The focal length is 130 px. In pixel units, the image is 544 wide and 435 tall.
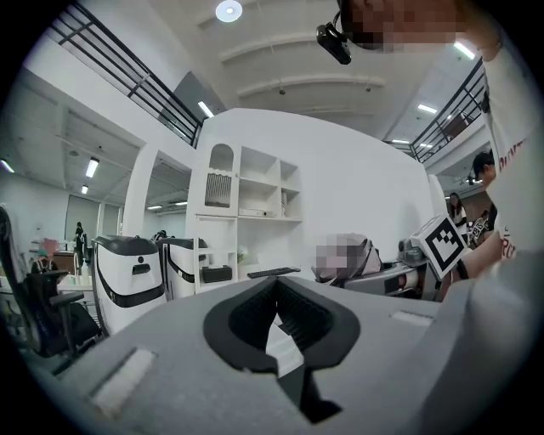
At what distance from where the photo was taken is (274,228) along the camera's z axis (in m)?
1.51

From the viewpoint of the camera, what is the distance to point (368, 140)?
148.4cm

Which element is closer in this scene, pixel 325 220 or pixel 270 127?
pixel 325 220

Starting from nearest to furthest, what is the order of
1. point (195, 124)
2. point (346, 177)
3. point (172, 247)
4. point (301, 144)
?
point (172, 247) < point (346, 177) < point (301, 144) < point (195, 124)

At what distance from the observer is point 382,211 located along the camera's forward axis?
124.6 cm

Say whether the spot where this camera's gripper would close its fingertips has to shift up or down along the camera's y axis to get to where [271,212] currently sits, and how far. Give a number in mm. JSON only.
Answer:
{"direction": "up", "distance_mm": 70}

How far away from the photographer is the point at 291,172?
146.6cm

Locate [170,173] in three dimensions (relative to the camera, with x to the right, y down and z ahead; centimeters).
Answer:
(-245.4, -97.5, 249.0)

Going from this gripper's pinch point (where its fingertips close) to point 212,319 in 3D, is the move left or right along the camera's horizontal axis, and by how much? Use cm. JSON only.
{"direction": "left", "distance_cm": 3.9}

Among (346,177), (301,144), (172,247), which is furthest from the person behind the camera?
(301,144)

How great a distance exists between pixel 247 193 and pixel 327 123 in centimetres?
168.4

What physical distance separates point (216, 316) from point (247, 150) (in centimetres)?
123.7

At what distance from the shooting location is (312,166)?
4.985ft

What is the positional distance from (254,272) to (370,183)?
165.0 centimetres

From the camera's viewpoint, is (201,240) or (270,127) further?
(270,127)

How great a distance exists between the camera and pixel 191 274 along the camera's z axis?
1.22 meters

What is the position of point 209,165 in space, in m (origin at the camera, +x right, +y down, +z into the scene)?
(-0.472, -0.364, 0.851)

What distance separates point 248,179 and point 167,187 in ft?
12.62

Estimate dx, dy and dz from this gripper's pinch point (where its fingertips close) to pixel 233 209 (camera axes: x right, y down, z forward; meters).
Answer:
(-0.304, -0.092, 0.803)

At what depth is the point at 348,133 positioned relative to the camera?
1.56m

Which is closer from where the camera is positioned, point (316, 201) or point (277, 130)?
point (316, 201)

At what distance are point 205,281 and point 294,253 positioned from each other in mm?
919

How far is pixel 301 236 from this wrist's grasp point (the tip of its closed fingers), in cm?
124.2

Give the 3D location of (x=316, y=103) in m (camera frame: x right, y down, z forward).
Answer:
(1.678, -4.396, 3.970)

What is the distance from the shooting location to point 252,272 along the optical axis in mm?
1112

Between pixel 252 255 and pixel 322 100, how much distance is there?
5.86 metres

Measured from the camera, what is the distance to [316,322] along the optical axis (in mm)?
58
